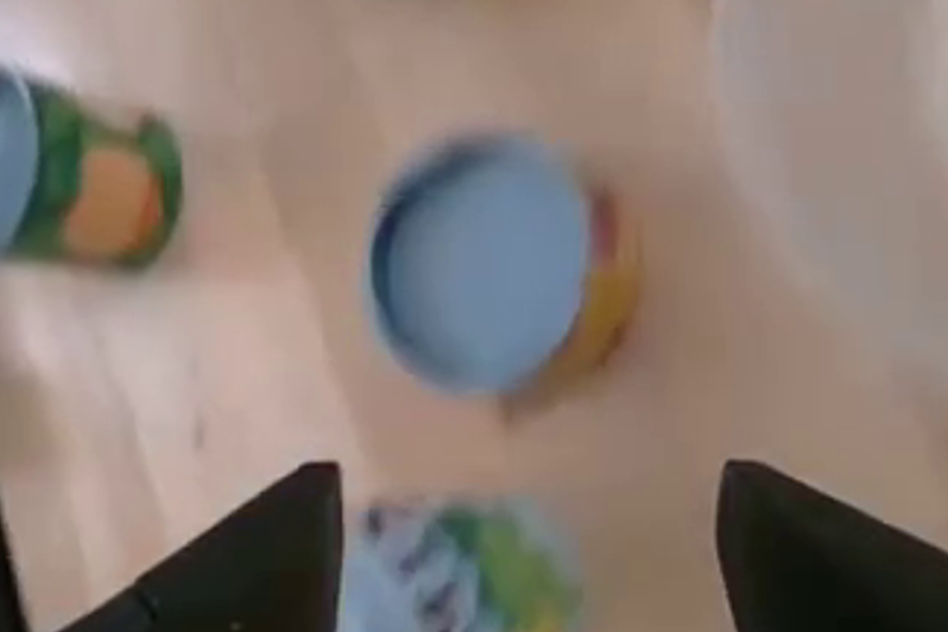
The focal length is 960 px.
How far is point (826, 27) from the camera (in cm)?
19.2
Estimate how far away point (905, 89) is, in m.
0.20
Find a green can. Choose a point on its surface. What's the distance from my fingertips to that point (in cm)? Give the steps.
Where the fingertips would meet: pixel (552, 511), depth ≈ 10.9 cm
Green can: pixel (57, 174), depth ≈ 29.5 cm
Ahead = object depth - fingertip depth = 29.5 - 10.9 = 18.6 cm
Right of the fingertips ≈ -13.5 cm
Down from the fingertips ≈ -7.2 cm
Straight-line distance = √(ahead² + right² + down²) = √(18.6² + (-13.5)² + (-7.2)²) = 24.1 cm
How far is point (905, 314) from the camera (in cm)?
16.8
